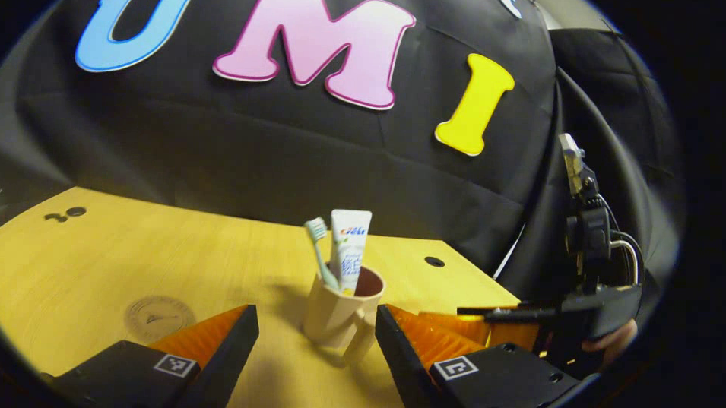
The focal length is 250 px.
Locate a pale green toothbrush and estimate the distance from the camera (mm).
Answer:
(316, 233), 216 mm

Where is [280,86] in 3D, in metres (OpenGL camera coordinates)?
(-0.143, 0.251, -0.385)

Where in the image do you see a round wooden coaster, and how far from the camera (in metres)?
[160, 318], 0.170 metres

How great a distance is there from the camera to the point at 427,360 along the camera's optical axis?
3.27 inches

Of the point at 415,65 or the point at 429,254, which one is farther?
the point at 429,254

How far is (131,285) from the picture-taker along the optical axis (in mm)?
187

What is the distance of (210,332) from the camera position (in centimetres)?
8.9

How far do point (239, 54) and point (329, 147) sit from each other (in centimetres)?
27.9

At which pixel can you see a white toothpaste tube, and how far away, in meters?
(350, 241), 0.261 meters

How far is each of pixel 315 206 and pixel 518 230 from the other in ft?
2.373

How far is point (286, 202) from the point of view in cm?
51.5

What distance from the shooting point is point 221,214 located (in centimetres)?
48.1

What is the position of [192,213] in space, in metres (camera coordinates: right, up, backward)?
(-0.375, -0.024, -0.446)

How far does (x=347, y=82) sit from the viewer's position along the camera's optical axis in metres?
0.425

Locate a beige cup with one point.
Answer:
(332, 311)

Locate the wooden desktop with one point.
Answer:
(85, 265)

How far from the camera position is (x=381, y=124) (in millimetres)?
494

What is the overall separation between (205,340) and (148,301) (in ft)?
0.699

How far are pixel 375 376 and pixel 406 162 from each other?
479 millimetres

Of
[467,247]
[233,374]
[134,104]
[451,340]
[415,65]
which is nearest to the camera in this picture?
[233,374]

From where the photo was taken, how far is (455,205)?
25.59 inches

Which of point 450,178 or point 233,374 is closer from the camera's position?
point 233,374
